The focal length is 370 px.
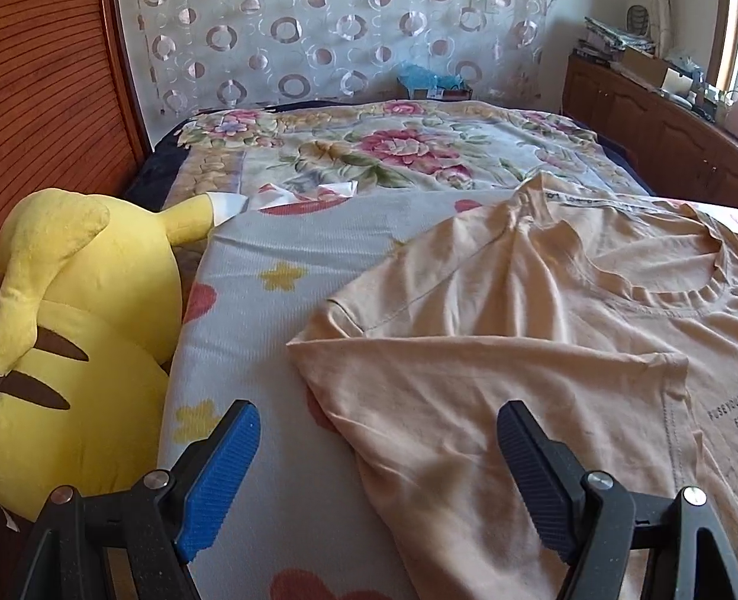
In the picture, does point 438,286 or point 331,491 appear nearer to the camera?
point 331,491

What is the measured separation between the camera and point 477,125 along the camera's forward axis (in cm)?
100.6

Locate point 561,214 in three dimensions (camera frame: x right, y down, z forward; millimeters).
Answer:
(133, -60, 226)

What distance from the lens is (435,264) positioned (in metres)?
0.190

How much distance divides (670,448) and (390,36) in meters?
1.897

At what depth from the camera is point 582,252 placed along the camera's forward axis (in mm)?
189

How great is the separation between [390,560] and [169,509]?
76 millimetres

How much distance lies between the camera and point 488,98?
1658mm

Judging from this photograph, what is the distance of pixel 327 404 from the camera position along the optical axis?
0.137 meters

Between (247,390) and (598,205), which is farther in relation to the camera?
(598,205)

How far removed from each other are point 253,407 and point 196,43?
1956 millimetres

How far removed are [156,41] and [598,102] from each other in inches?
89.08

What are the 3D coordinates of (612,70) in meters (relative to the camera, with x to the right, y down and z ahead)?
(1.201, -1.169, 1.257)

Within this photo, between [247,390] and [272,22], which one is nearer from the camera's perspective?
[247,390]

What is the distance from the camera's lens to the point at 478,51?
1493 millimetres

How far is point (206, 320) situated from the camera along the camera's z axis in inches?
6.88

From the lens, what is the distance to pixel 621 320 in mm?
164

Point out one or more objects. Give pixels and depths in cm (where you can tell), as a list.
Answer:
- long wooden cabinet (683,134)
- T-shirt (535,342): 14.4 cm
- flowered blanket (292,294): 18.5 cm
- wooden wardrobe (20,93)
- yellow plush toy (73,342): 26.4 cm
